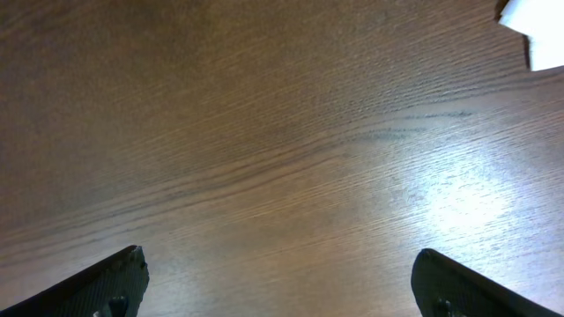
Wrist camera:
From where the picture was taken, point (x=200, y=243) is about 27.6 cm away.
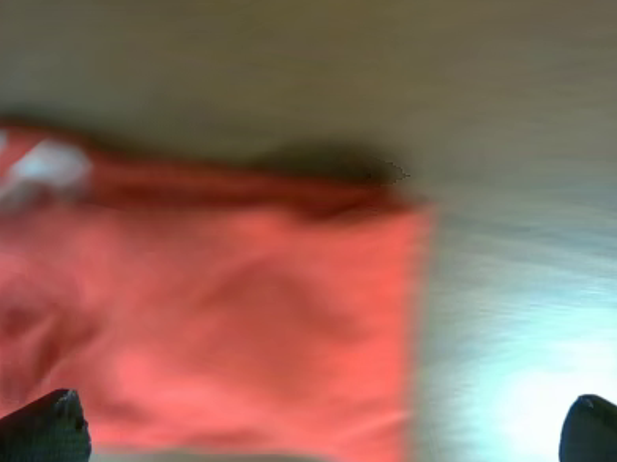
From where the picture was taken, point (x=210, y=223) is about 23.6 cm away.
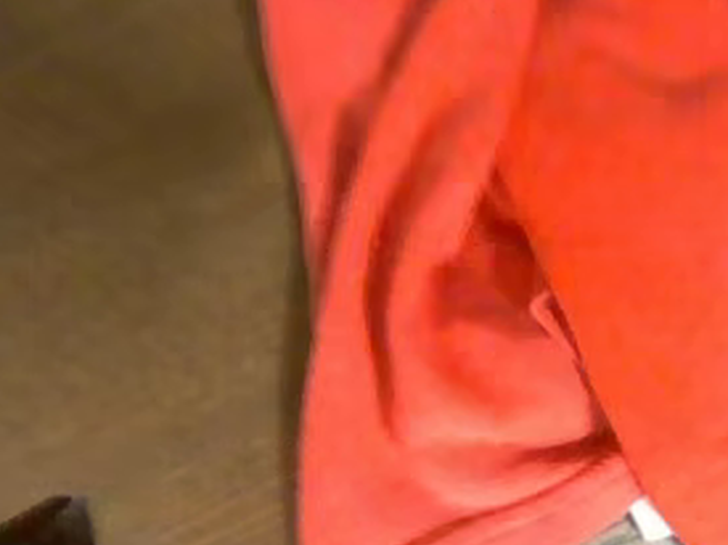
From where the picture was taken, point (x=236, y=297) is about 21.5 cm away.
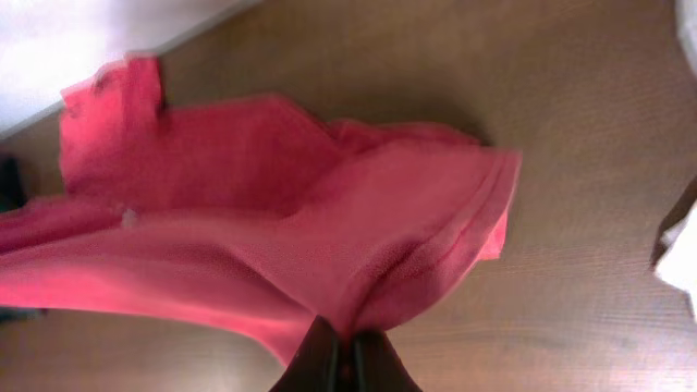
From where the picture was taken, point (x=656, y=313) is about 28.1 cm away.
